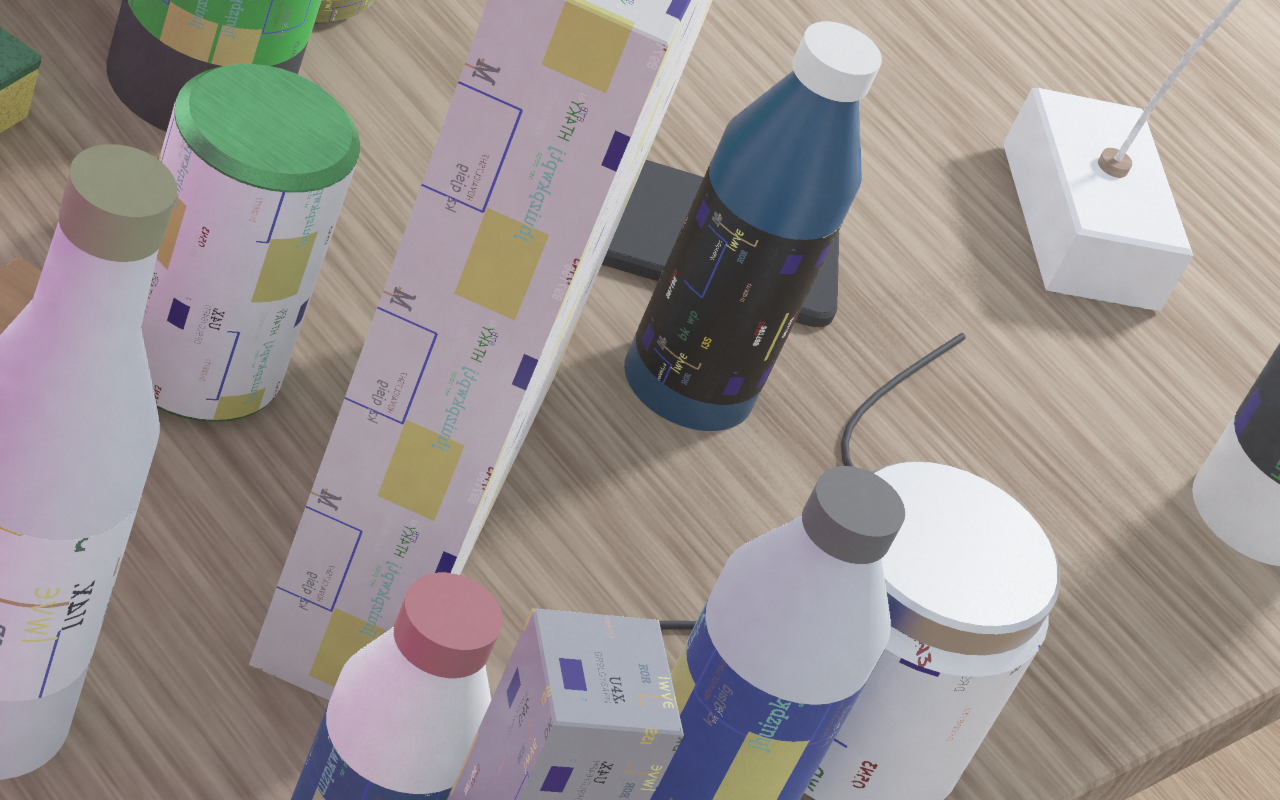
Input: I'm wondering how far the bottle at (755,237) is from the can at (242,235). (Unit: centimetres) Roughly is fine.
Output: Around 20 cm.
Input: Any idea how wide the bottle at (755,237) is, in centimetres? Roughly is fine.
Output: Around 5 cm across.
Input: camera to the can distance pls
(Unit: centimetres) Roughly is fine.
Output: The can sits about 106 cm away.
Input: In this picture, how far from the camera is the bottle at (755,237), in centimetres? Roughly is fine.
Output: 115 cm.
